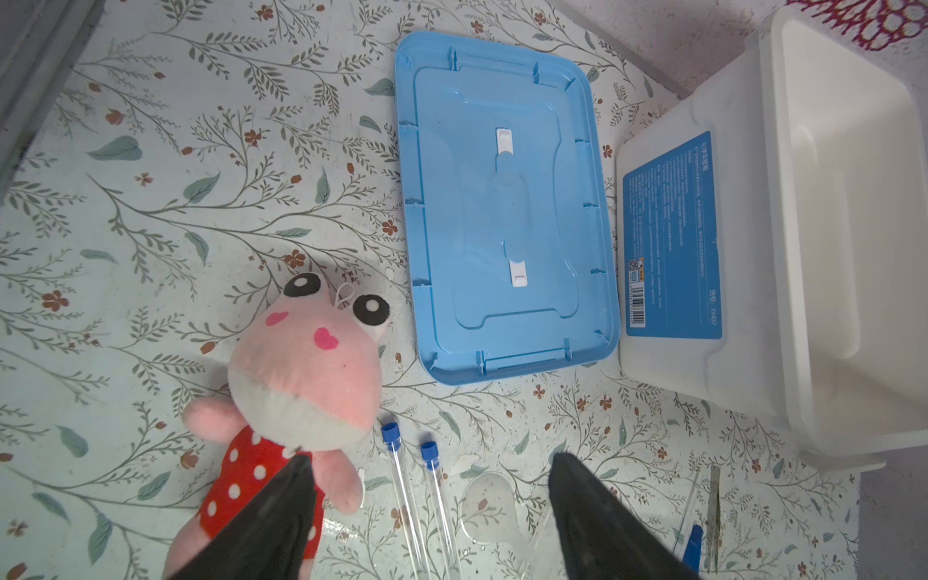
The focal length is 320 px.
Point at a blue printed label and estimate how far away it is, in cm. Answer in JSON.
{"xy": [668, 198], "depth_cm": 33.5}
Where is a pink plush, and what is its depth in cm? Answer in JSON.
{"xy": [304, 365], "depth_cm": 20.3}
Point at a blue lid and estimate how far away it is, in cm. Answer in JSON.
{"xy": [500, 170], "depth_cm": 35.5}
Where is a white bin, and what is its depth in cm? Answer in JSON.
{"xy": [788, 174], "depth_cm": 23.7}
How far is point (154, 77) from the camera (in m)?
0.266
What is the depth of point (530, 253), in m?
0.358
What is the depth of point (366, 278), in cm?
30.5
